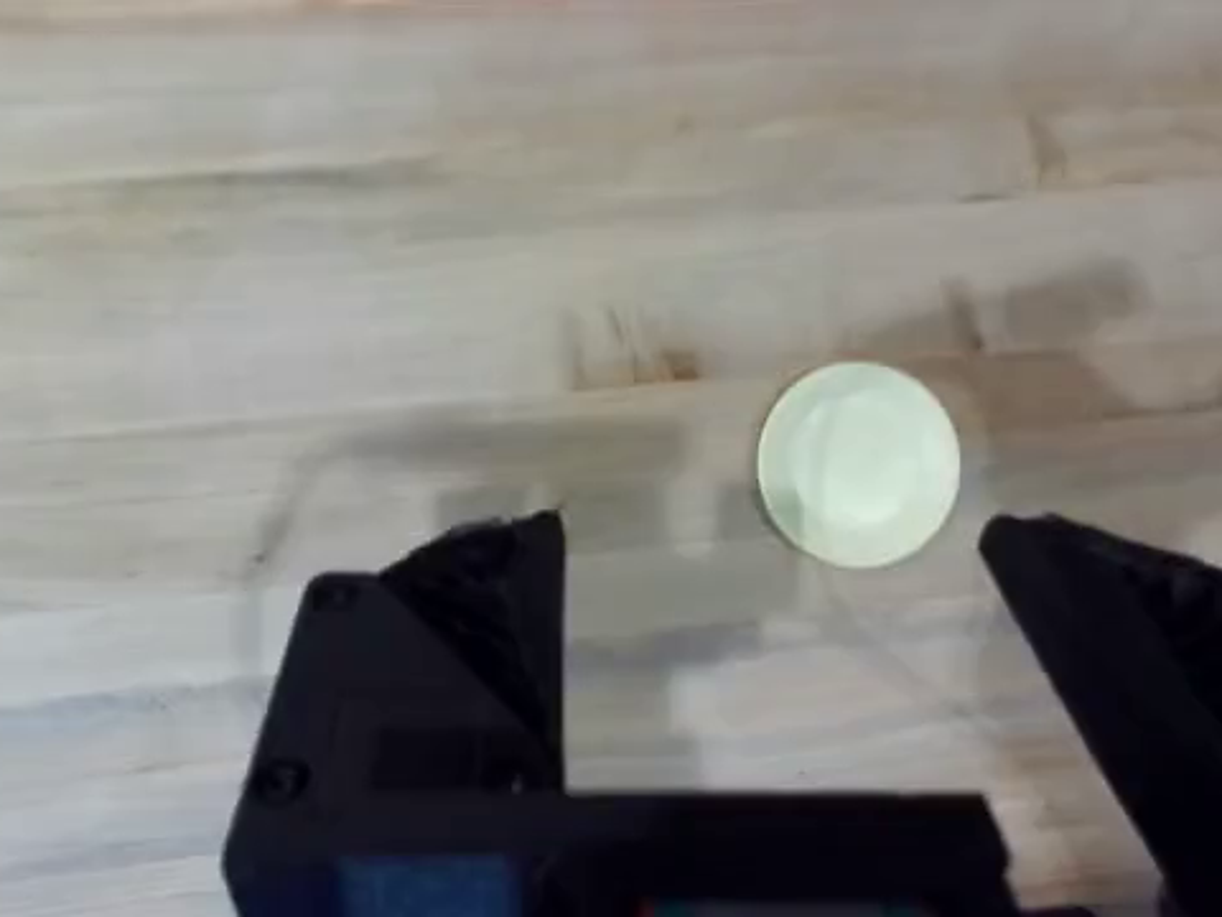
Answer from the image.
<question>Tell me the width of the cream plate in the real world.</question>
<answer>Approximately 11.7 cm</answer>
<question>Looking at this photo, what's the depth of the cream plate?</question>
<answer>Approximately 52.2 cm</answer>
